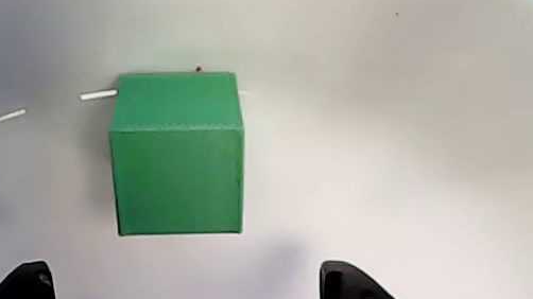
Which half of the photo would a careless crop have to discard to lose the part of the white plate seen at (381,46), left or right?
right
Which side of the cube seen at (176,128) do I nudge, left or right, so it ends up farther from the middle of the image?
right
